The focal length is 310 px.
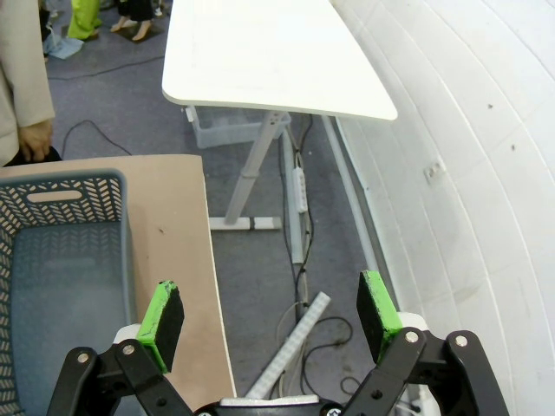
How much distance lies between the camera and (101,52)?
1.73 metres

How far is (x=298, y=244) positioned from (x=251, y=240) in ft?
0.77

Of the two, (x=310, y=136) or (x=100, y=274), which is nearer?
(x=100, y=274)

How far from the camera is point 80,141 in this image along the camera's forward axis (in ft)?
4.67

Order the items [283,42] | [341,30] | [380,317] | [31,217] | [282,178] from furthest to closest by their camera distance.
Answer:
[282,178], [341,30], [283,42], [31,217], [380,317]

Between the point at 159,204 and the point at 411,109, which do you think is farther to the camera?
the point at 411,109

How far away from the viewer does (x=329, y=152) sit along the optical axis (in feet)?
6.22

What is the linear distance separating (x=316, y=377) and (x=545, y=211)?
1136 mm

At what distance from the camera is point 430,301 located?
128.2cm

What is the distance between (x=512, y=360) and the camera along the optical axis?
0.84m

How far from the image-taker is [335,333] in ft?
4.60

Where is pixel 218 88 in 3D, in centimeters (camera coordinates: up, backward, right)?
(26.6, -62.5, -12.5)

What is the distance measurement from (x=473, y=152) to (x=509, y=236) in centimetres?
33.7

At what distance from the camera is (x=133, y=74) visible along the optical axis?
1.72 meters

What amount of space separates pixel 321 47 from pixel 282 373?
49.03 inches

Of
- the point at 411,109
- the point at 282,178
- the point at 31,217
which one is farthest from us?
the point at 282,178

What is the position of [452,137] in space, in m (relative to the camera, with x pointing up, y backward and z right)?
(0.312, -1.113, 0.696)

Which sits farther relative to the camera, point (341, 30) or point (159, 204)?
point (341, 30)

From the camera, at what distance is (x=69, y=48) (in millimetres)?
1640

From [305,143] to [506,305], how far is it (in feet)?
4.59

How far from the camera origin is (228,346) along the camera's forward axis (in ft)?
4.10

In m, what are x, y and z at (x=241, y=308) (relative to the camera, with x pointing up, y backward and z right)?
(-0.406, -1.337, -0.158)

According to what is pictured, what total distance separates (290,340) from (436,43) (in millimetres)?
1429
